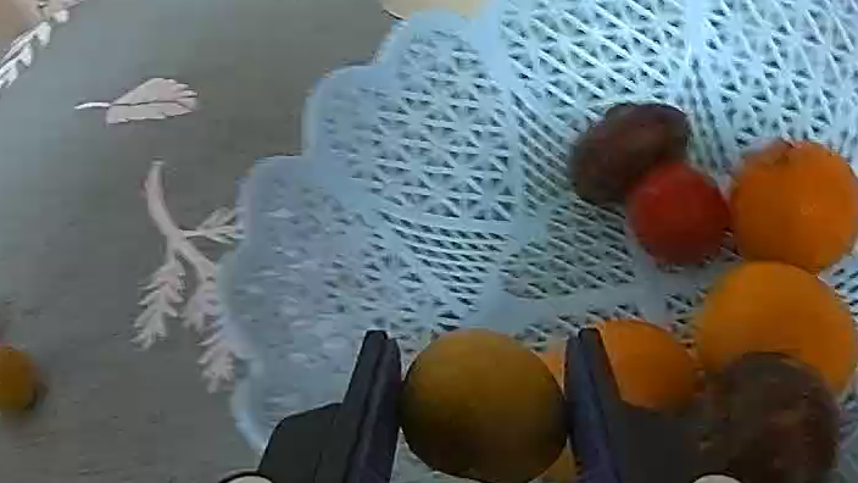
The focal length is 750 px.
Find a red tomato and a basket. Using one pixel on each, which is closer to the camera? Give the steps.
Red tomato: at (679, 211), depth ≈ 20.2 cm
Basket: at (441, 114), depth ≈ 25.9 cm
Depths: 20.2 < 25.9
Closer to the camera: red tomato
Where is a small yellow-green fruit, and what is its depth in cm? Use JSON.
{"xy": [5, 376], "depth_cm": 23.2}
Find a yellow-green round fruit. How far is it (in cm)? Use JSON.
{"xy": [484, 406], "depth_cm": 10.6}
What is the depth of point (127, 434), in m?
0.22
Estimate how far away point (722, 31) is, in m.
0.25
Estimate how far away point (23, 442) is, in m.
0.23
